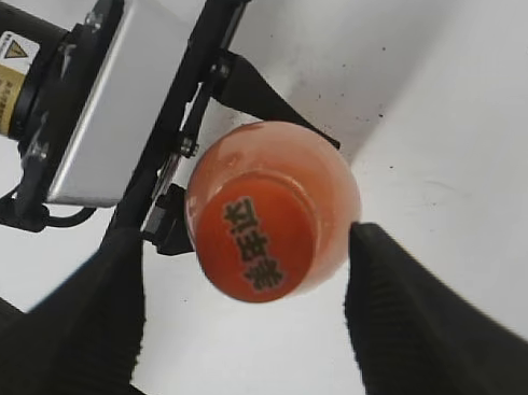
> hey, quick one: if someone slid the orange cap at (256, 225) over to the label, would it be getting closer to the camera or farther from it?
farther
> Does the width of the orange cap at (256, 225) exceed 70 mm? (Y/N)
N.
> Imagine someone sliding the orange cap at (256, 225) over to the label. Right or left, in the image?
left
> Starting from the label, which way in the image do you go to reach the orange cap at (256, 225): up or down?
down
